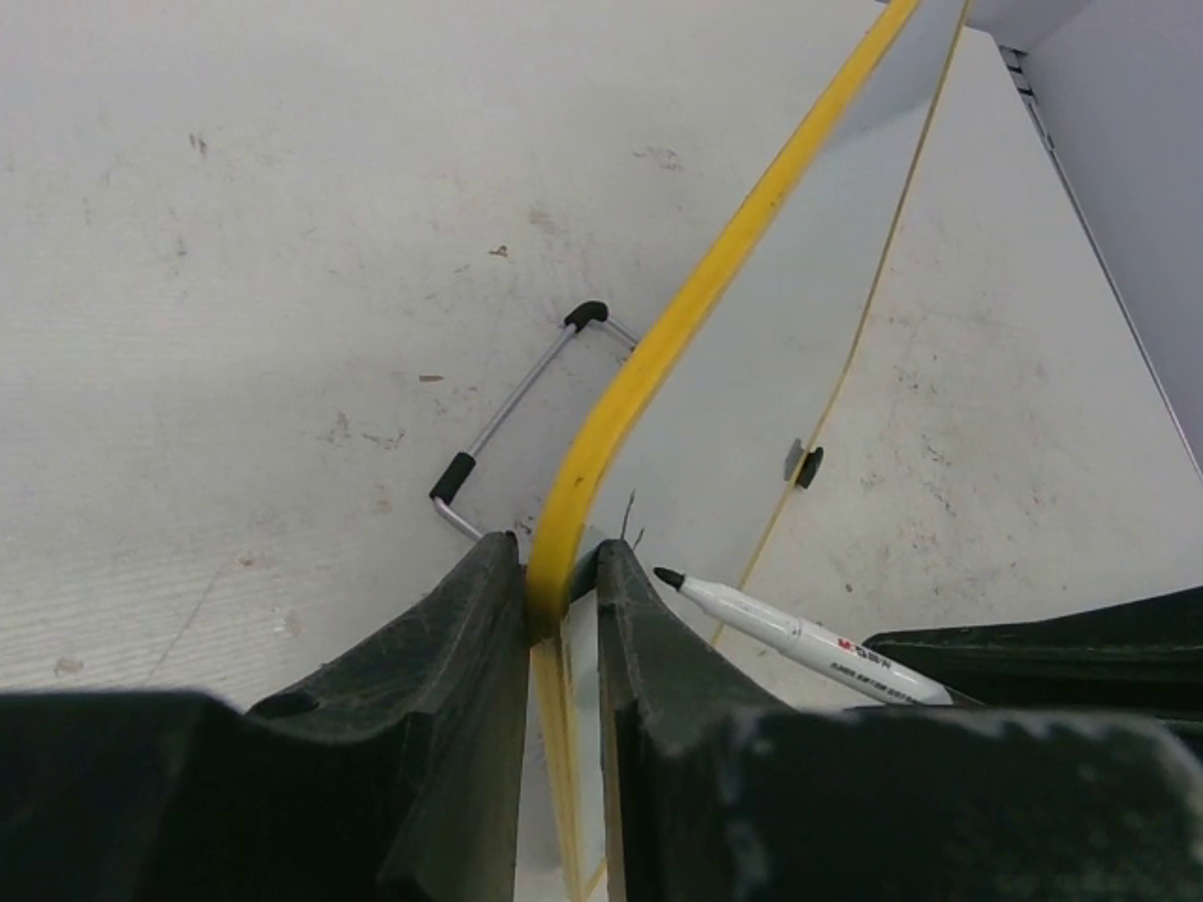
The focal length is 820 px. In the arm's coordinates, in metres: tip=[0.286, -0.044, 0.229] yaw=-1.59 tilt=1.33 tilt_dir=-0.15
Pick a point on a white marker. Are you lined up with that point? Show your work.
White marker: pixel (841, 658)
Spot straight below the gripper: (557, 553)
Error right in the picture: about 0.078 m
Error up in the picture: about -0.010 m
Picture right, in the arm's axes = (cos(yaw), sin(yaw)) = (cos(-1.59), sin(-1.59)) = (-0.019, -1.000)
Picture up, in the arm's axes = (-sin(yaw), cos(yaw)) = (1.000, -0.019)
Move = error right * picture right + error up * picture up = 0.078 * (-0.019, -1.000) + (-0.010) * (1.000, -0.019) = (-0.011, -0.078) m
Target = tip + move = (0.286, -0.044) + (-0.011, -0.078) = (0.275, -0.122) m
Distance to move = sqrt((-0.011)^2 + (-0.078)^2) = 0.079 m
Lined up (within 0.02 m)? 0.079 >= 0.02, so no
